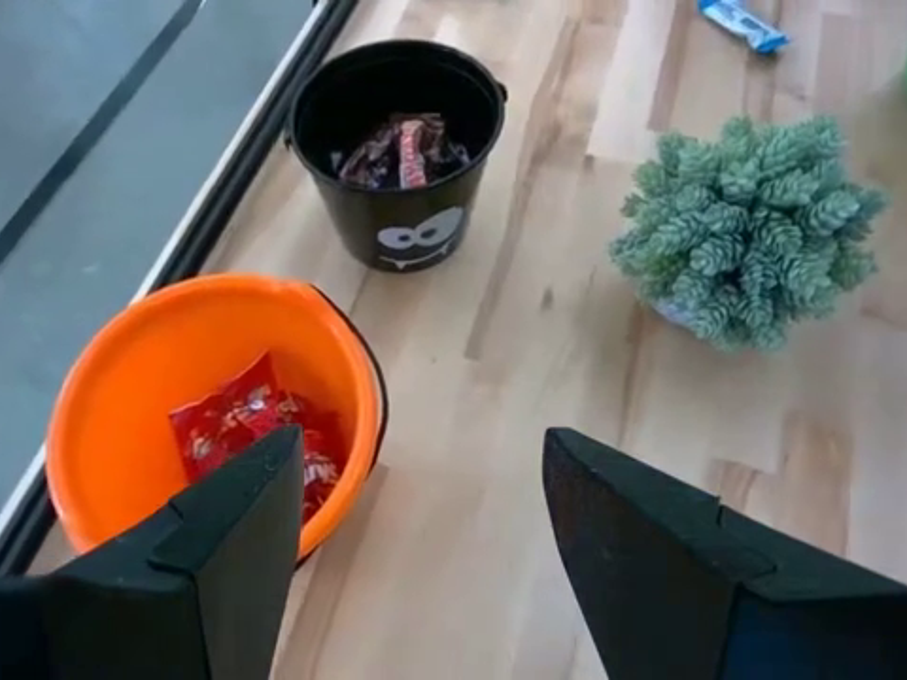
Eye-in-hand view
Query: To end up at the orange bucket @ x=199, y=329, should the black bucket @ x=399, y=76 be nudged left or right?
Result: left
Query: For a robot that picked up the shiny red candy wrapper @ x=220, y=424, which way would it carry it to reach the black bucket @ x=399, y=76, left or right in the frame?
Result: right
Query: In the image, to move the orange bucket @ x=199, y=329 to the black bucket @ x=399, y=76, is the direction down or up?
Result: up
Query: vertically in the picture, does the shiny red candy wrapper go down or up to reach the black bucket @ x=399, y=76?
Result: up
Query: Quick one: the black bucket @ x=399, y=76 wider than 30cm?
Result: no
